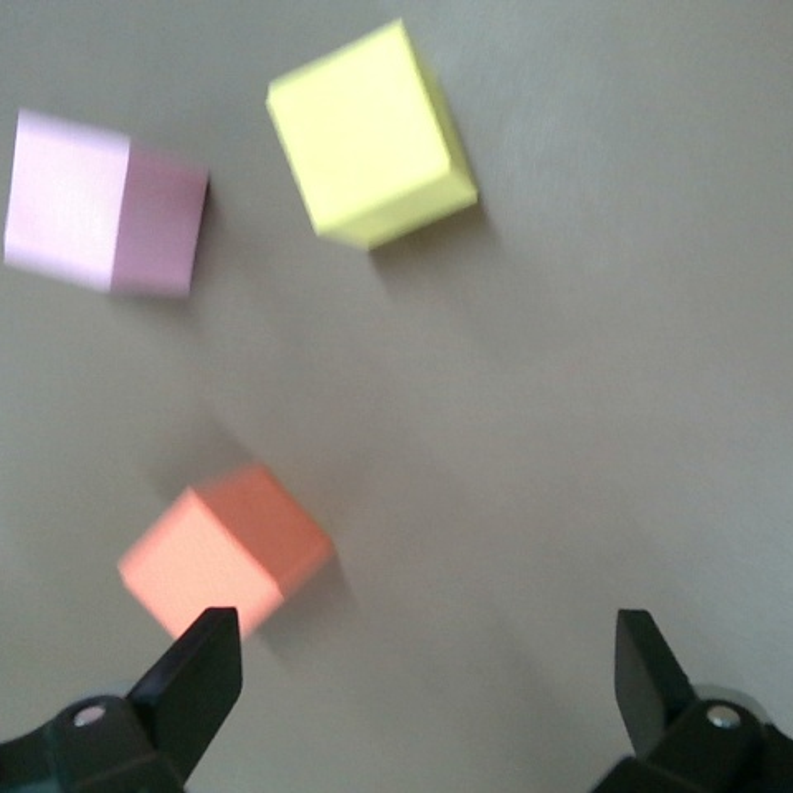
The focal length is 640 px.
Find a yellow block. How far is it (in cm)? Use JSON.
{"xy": [372, 132], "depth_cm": 25.4}
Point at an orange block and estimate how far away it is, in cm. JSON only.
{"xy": [223, 554], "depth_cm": 29.0}
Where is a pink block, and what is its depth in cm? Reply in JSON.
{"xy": [99, 204], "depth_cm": 28.5}
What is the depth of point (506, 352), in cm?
31.6
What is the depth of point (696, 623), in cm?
31.5
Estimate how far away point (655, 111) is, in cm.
28.9
